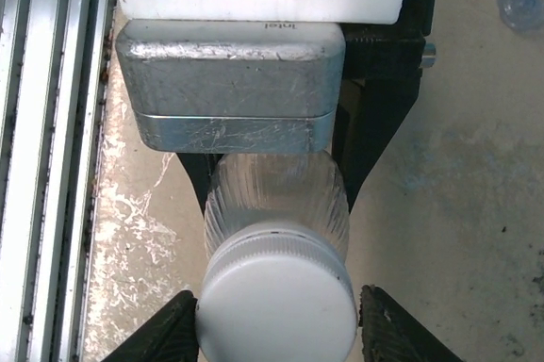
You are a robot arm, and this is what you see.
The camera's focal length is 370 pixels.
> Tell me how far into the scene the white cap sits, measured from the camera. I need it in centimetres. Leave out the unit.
8.5
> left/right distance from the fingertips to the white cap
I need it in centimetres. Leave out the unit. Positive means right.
-0.1
